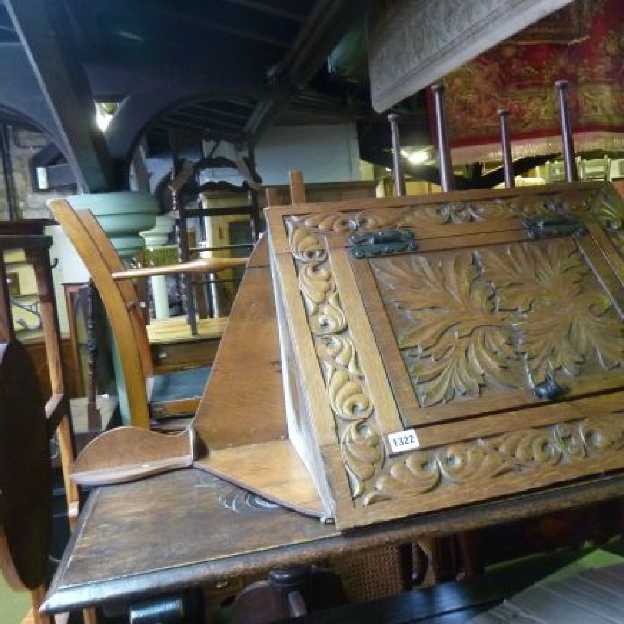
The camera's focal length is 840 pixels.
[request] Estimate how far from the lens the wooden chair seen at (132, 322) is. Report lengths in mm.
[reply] 1870 millimetres
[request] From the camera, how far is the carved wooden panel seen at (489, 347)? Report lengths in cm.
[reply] 110.7 centimetres
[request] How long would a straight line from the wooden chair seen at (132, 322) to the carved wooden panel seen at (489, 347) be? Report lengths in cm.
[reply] 105.6 centimetres
